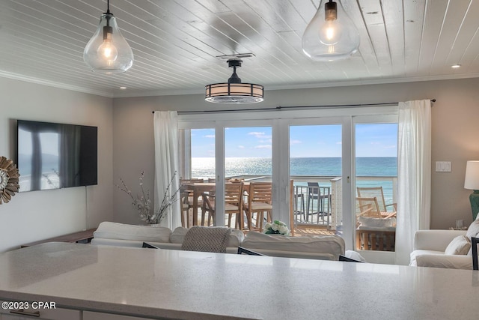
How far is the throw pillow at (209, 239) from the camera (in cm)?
303.1
